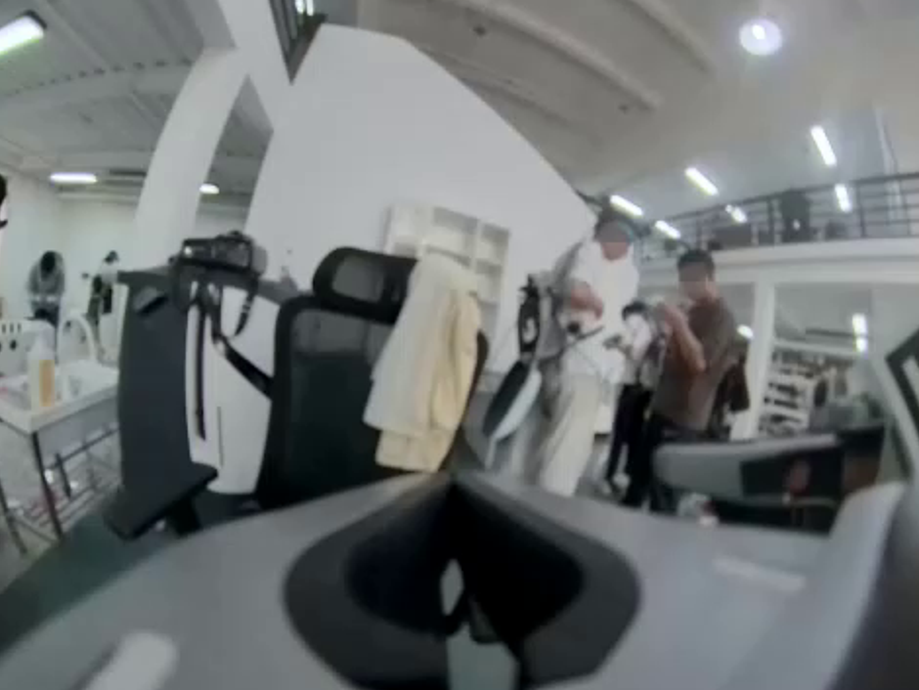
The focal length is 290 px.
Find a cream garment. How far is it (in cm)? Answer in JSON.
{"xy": [431, 360], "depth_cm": 60.5}
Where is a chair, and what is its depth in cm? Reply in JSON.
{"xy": [317, 384], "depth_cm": 66.6}
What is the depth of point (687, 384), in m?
1.03
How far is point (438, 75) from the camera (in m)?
2.22
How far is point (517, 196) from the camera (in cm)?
246.4
